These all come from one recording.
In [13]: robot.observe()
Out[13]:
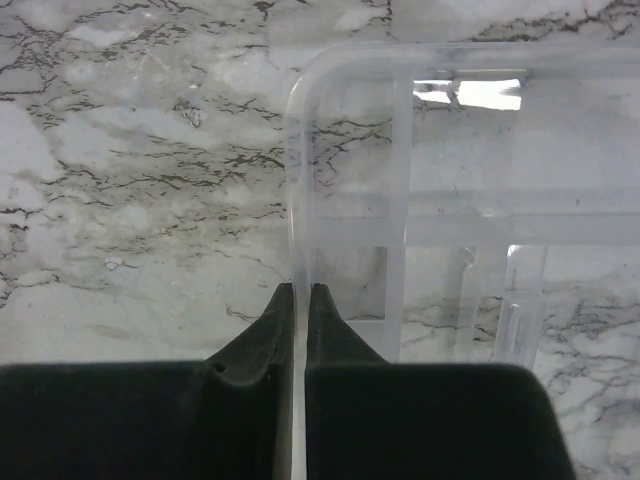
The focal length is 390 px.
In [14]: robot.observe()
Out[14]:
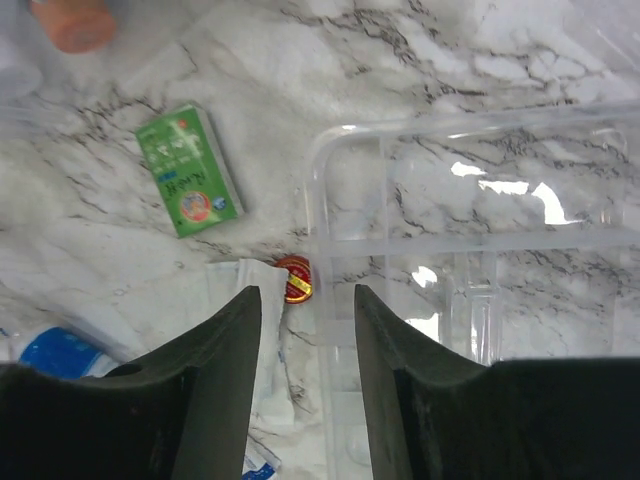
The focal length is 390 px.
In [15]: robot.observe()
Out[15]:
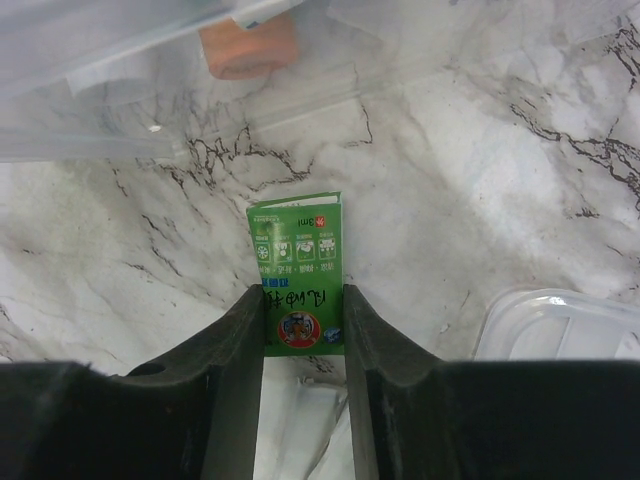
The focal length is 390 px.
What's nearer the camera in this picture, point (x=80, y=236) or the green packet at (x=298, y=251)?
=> the green packet at (x=298, y=251)
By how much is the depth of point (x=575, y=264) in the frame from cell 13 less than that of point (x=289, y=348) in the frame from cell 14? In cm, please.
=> 6.9 cm
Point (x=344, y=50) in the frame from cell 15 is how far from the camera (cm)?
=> 14.1 cm
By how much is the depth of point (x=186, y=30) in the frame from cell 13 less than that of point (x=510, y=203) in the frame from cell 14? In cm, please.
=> 6.4 cm
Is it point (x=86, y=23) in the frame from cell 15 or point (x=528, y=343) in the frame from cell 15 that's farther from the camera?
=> point (x=528, y=343) in the frame from cell 15
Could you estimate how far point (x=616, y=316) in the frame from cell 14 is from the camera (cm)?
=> 19.8 cm
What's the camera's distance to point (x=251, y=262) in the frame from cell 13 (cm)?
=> 15.7 cm
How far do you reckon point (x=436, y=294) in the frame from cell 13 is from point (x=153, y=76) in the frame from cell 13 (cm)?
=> 13.5 cm
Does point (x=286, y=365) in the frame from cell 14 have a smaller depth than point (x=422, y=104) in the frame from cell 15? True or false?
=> false
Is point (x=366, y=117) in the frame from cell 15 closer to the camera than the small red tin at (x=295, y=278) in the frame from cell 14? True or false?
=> true
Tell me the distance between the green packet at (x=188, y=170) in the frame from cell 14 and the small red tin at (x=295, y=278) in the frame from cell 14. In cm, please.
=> 7.6 cm
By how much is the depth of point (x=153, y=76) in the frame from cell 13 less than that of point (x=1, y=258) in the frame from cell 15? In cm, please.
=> 4.1 cm
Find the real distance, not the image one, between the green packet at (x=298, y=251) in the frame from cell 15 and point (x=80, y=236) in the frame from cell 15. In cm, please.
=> 10.2 cm
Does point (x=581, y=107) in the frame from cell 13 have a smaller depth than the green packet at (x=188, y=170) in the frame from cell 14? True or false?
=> true
